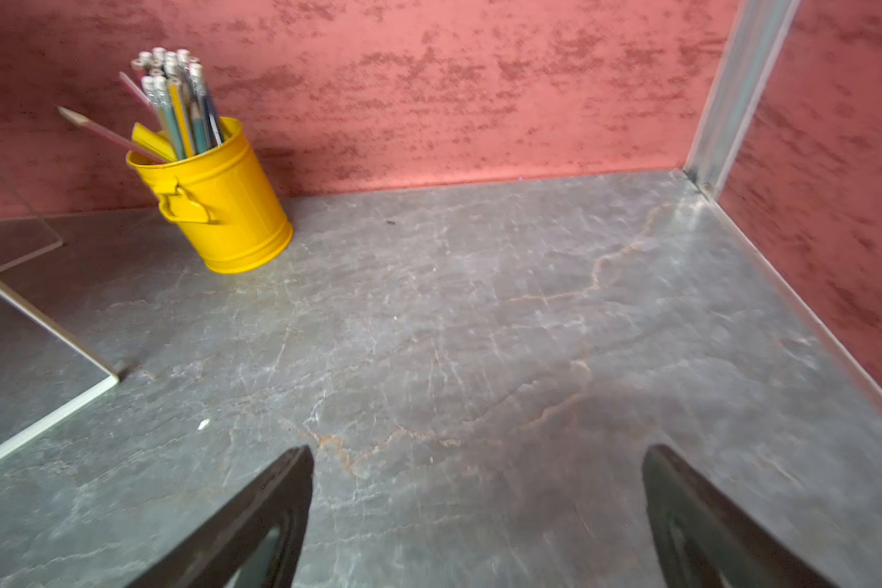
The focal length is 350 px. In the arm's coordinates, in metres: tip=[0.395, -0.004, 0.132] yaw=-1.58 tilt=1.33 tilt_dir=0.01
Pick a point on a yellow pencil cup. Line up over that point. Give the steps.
Yellow pencil cup: pixel (213, 190)
Spot straight below the gripper: (496, 582)
Error right in the image ≈ -0.233 m
Error up in the image ≈ 0.235 m
Image right, in the arm's axes = (cos(yaw), sin(yaw)) = (cos(-1.58), sin(-1.58)) = (-0.009, -1.000)
Image up, in the arm's axes = (-sin(yaw), cos(yaw)) = (1.000, -0.009)
Move = error right × image right + error up × image up = -0.233 × (-0.009, -1.000) + 0.235 × (1.000, -0.009) = (0.237, 0.231) m
Target = tip + move = (0.395, -0.004) + (0.237, 0.231) = (0.632, 0.227) m
Distance to move = √(0.237² + 0.231²) = 0.331 m
Lined up before moving (within 0.02 m)? 0.331 ≥ 0.02, so no
